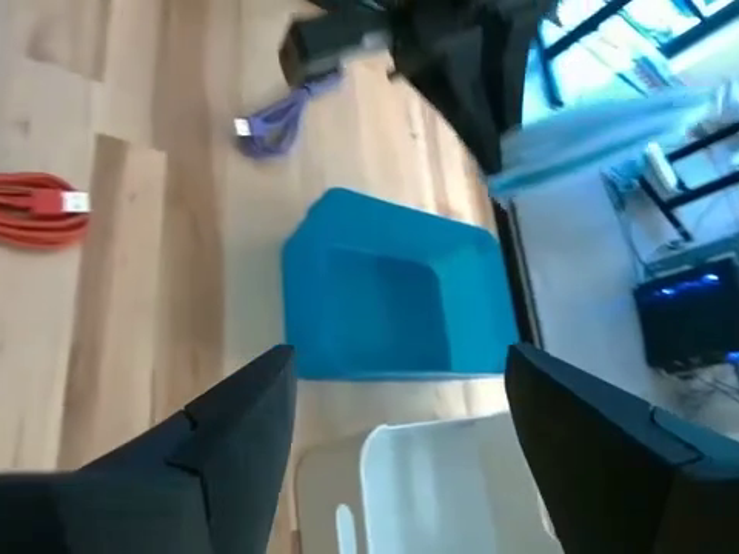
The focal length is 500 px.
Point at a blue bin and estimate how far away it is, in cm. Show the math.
Pixel: (399, 313)
Endpoints: (399, 206), (399, 379)
Span in the image = 379 - 206 = 173 px
Physical span ≈ 13.7 cm
Depth = focal length × physical span / span in the image = 500 × 13.7 / 173 = 39.6 cm
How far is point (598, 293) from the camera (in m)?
2.408
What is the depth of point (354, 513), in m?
0.254
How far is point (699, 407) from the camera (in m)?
2.601
